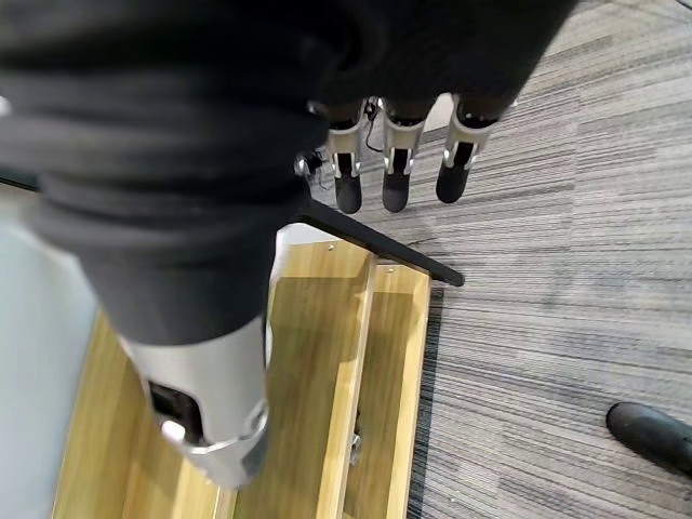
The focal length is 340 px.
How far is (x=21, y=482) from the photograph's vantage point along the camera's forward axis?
0.367 metres

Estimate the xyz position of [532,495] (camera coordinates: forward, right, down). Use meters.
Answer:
(0.517, 0.312, 0.338)

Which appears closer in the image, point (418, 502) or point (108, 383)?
point (108, 383)

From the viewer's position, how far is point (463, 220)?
2.236ft

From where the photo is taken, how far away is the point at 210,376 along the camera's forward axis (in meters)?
0.060

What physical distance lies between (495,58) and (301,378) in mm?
456

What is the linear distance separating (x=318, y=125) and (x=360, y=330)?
400mm

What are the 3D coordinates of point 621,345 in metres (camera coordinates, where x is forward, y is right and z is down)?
(0.487, 0.422, 0.102)

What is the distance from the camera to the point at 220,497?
309 millimetres

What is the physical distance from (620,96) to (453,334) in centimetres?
48.5

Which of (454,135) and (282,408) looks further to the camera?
(282,408)

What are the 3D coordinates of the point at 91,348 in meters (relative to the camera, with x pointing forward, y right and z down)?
(0.393, -0.275, 0.085)

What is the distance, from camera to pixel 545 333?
1.807ft

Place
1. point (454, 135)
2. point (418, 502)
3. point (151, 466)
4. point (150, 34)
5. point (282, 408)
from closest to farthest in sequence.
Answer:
point (150, 34) < point (454, 135) < point (151, 466) < point (282, 408) < point (418, 502)

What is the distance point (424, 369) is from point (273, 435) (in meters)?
0.330

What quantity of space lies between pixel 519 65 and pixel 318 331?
429 millimetres

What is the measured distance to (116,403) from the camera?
16.28 inches

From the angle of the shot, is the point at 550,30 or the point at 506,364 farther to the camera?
the point at 506,364

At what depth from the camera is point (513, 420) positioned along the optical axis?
1.820ft

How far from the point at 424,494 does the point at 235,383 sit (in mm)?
698

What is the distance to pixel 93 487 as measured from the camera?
39.6cm

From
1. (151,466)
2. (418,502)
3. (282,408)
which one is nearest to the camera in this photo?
(151,466)

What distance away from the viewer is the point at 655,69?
1.737ft
